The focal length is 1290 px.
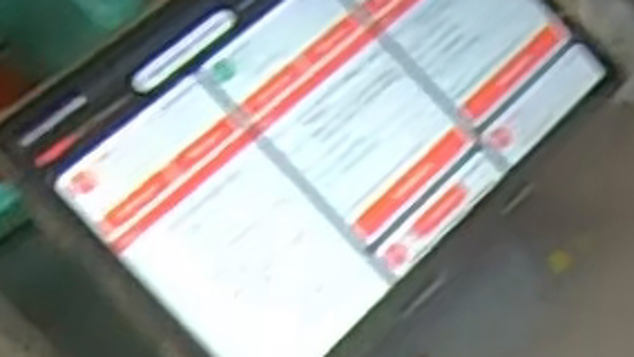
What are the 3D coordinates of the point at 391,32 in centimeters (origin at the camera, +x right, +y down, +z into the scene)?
(3.4, -6.7, 59.5)

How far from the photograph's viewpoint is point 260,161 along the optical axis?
56.3 centimetres

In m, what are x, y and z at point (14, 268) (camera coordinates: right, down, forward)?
(-0.129, 0.038, 0.575)

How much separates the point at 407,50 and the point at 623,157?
14.2cm

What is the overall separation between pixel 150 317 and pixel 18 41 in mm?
306

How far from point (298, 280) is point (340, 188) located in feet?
0.151

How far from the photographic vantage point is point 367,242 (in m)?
0.562

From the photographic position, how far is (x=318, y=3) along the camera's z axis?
0.590 meters

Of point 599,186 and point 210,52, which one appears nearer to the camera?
point 210,52

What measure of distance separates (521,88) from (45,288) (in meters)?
0.232

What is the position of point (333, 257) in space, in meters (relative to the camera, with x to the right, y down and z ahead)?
(0.007, 0.034, 0.569)

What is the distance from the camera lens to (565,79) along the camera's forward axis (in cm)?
60.8

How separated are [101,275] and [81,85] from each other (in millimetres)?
82

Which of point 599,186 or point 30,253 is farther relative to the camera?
point 599,186

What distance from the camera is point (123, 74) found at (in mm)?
562

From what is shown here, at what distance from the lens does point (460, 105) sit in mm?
595

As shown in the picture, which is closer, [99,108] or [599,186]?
[99,108]

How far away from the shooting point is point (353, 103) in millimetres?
579

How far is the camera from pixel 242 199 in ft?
1.883

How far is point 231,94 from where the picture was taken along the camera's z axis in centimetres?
56.6

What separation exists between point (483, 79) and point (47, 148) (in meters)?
0.198
